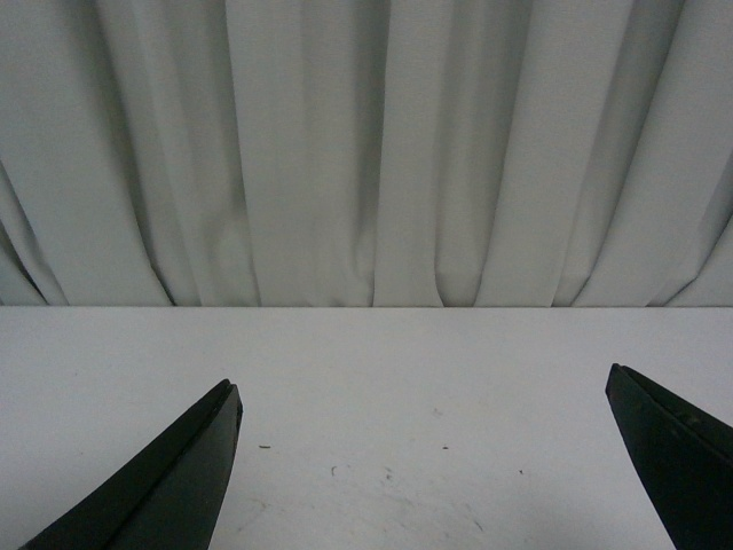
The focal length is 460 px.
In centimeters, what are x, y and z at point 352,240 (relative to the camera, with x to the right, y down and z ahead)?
(-1.7, -4.6, 52.3)

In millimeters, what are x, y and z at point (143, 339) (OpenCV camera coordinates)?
(-264, 70, 537)

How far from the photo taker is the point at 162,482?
2.73 inches

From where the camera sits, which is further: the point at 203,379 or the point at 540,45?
the point at 203,379

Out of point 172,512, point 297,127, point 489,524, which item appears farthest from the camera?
point 297,127

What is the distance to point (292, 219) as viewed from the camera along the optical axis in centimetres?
50.1

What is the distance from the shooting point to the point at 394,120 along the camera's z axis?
16.86 inches

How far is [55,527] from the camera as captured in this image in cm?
6.2

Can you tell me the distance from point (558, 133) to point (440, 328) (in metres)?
0.249

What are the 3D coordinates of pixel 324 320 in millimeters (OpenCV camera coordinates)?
(-53, 49, 569)

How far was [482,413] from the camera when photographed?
1.428ft

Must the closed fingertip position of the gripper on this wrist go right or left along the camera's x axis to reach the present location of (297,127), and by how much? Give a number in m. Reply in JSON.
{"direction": "left", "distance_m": 0.075}

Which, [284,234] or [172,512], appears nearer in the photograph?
[172,512]

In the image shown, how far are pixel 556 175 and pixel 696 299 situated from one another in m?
0.287

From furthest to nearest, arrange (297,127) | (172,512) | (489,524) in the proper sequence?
(297,127)
(489,524)
(172,512)

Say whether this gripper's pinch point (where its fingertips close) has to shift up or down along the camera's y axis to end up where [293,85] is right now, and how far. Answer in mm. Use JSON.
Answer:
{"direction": "up", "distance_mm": 201}

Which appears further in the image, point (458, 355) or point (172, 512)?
point (458, 355)

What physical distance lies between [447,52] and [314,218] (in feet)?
0.694

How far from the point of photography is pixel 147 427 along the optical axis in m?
0.425

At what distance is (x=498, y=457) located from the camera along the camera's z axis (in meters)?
0.392

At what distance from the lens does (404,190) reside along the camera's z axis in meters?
0.471

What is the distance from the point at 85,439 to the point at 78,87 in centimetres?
32.7

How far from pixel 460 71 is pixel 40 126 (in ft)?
1.346

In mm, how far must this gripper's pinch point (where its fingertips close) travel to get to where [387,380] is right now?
384

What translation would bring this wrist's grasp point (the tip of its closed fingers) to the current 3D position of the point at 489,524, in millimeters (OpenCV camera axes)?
(85, 161, 241)

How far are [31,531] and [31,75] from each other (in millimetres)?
390

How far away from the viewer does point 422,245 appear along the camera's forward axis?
0.515m
